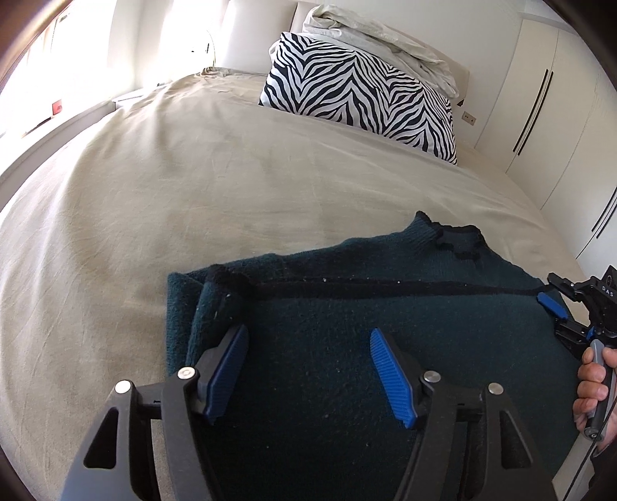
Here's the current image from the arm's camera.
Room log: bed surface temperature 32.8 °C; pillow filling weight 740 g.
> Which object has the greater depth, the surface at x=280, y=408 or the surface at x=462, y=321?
The surface at x=462, y=321.
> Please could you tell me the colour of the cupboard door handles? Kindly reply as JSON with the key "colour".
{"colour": "black"}
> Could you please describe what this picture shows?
A dark garment lies on a bed with a beige sheet, held by black grippers with blue pads, with a zebra-print pillow, some pale bedding and white cupboards behind it.
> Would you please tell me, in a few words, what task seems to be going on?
Folding a garment on a bed
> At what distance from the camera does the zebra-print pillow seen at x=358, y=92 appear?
467 mm.
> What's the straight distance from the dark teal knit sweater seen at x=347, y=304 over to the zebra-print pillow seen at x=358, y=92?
581 mm.
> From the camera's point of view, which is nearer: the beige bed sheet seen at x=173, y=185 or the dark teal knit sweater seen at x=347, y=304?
The dark teal knit sweater.
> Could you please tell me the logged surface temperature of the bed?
The bed's logged surface temperature is 32.8 °C.
